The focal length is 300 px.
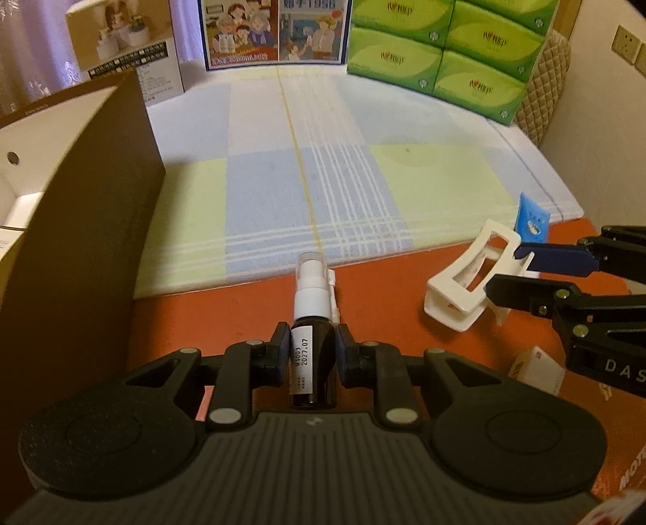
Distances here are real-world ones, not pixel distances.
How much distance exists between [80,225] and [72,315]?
1.95 inches

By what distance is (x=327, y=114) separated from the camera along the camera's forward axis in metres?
0.33

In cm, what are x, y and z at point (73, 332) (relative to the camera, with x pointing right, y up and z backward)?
(-12.8, -4.0, -11.8)

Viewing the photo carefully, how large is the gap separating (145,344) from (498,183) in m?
0.38

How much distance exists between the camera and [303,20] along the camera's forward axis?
1.136 feet

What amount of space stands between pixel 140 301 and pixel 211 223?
85 mm

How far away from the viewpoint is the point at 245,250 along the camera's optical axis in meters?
0.23

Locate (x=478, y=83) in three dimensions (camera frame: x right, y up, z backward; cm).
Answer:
(23.2, 24.5, -32.8)

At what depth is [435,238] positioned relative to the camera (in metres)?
0.24

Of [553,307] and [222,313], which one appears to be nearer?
[553,307]

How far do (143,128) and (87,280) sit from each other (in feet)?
0.45

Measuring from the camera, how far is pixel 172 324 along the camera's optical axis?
0.19 metres

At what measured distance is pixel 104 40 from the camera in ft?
0.73

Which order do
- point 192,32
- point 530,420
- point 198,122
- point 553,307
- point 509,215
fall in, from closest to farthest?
point 530,420, point 553,307, point 509,215, point 198,122, point 192,32

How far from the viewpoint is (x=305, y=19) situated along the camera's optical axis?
0.34 meters

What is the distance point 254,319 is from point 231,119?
243 mm

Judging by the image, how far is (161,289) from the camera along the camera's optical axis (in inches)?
8.00

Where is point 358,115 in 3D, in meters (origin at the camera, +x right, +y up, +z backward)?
(0.053, 0.170, -0.334)

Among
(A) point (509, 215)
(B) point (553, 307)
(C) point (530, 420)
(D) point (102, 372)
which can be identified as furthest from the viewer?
(A) point (509, 215)

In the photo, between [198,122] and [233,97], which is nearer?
[198,122]

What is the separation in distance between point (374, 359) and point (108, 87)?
270mm

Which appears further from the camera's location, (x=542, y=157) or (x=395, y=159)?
(x=542, y=157)

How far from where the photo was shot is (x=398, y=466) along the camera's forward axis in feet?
0.15
